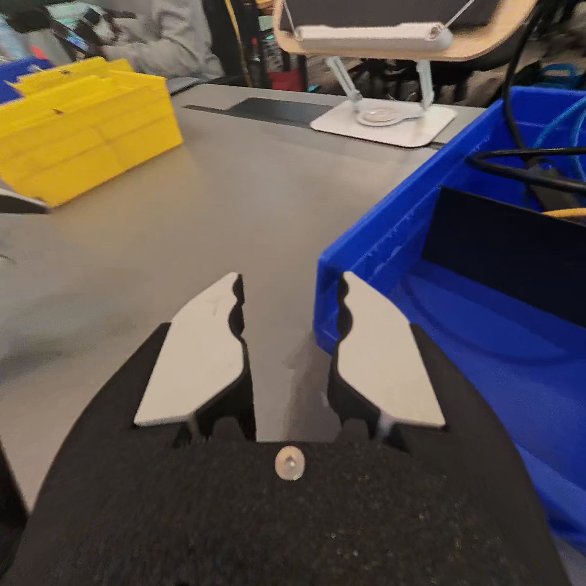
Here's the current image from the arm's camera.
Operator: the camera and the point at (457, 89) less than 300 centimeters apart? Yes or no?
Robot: yes
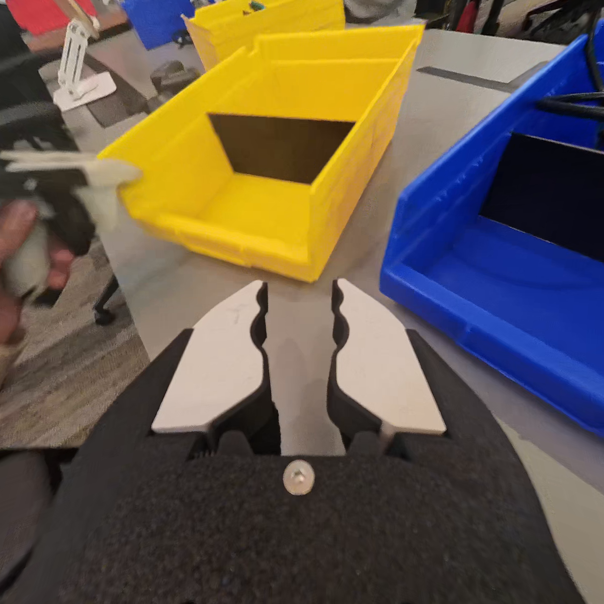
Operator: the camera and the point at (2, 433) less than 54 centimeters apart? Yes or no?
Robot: no
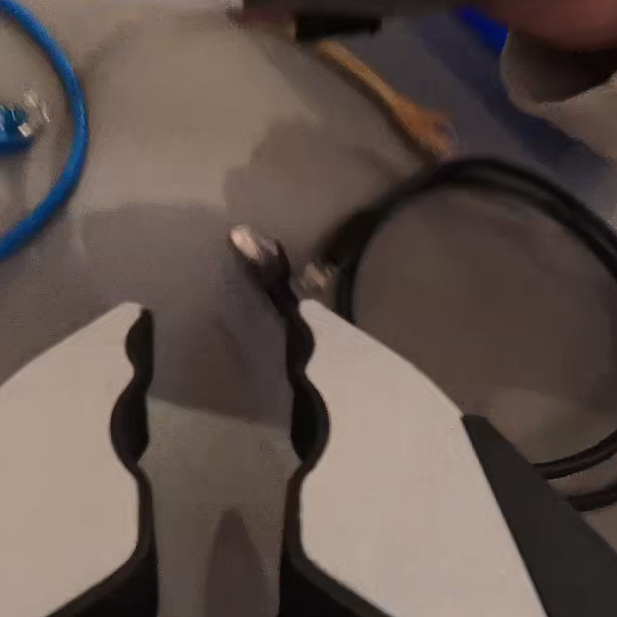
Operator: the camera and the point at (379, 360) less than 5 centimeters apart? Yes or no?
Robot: no
